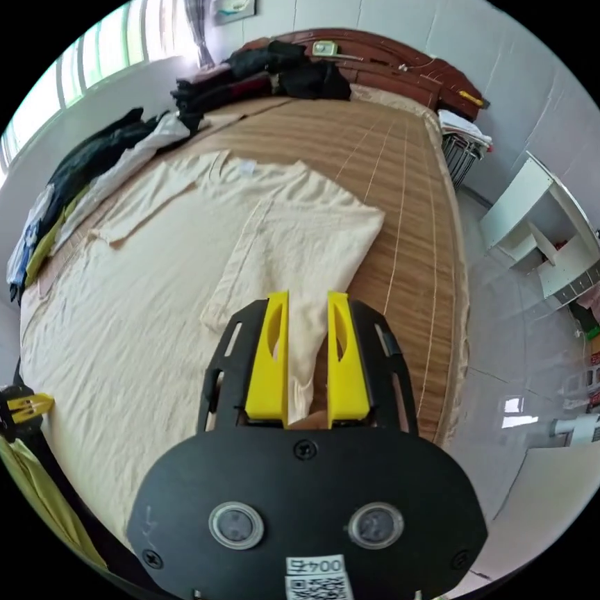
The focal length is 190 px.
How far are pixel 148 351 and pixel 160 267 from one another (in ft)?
0.454

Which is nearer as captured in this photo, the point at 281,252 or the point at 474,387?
the point at 281,252

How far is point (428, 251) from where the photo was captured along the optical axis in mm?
292

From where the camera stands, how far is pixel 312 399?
0.642 feet

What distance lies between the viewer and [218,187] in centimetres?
36.1

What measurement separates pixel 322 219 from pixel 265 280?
0.146 metres

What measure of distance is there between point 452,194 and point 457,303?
0.365m

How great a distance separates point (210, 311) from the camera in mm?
240

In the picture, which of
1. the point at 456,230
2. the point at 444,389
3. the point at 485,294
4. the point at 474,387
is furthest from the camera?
the point at 485,294

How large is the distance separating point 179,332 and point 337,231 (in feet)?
0.901

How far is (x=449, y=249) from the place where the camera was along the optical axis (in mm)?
297

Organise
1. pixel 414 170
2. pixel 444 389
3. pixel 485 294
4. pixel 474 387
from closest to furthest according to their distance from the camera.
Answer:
pixel 444 389, pixel 414 170, pixel 474 387, pixel 485 294

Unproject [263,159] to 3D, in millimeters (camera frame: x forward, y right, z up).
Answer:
(416, -96, 355)

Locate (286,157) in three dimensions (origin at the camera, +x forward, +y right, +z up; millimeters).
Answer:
(419, -39, 359)

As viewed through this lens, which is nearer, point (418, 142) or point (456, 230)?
point (456, 230)

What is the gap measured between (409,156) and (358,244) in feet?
1.638

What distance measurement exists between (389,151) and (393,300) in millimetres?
546

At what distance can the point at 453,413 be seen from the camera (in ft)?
0.589

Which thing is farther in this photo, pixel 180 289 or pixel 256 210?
pixel 256 210

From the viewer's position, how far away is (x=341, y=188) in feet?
1.149

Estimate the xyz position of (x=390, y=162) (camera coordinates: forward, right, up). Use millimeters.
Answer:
(433, 250, 392)

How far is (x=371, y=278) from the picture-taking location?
0.877ft

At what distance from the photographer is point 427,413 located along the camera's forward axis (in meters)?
0.183
